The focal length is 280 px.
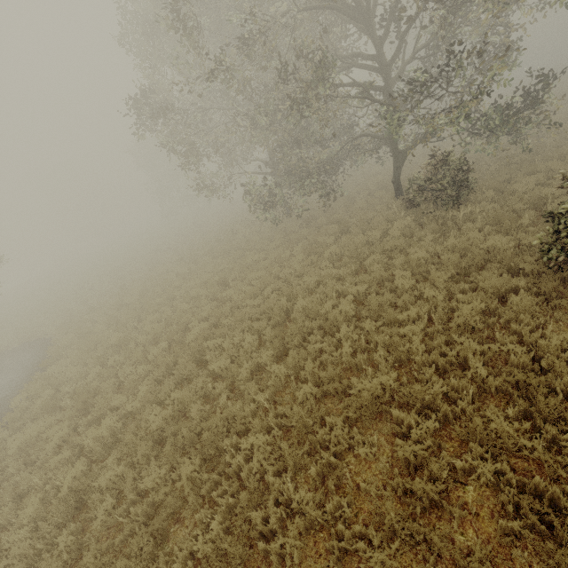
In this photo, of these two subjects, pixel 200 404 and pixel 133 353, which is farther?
pixel 133 353

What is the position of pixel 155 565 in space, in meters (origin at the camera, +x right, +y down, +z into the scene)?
(-1.93, 4.24, 4.28)

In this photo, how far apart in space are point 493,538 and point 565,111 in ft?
84.8

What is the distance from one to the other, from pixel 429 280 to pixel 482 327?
7.67 ft

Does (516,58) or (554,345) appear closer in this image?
(554,345)

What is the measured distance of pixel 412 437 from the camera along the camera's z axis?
4645 millimetres

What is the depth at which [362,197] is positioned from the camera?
1778 cm

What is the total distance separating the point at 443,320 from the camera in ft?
22.5

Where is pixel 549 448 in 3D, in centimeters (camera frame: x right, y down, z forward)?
(376, 233, 402)

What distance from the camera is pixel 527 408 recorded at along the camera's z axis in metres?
4.35

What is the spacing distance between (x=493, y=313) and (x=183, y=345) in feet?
29.4

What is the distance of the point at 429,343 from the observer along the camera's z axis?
607 centimetres

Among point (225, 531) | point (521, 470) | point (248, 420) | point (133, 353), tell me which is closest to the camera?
point (521, 470)

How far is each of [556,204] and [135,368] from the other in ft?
48.6

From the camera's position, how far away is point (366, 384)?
5352 millimetres

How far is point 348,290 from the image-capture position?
8891mm

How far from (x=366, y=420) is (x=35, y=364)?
1681cm

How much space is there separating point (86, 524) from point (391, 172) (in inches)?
942

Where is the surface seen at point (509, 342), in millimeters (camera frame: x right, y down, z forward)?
(4424, 1139, 5562)

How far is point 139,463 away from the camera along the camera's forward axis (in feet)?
21.0

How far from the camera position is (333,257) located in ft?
39.1

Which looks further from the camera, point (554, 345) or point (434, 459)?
point (554, 345)

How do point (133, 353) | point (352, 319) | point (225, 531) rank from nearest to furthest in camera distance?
point (225, 531)
point (352, 319)
point (133, 353)
